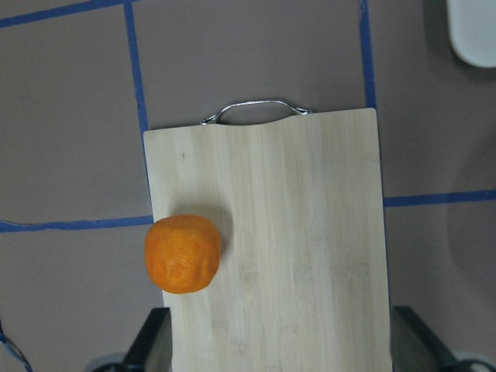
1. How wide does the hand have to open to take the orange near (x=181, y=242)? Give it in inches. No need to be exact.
3 inches
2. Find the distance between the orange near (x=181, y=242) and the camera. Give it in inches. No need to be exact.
13 inches
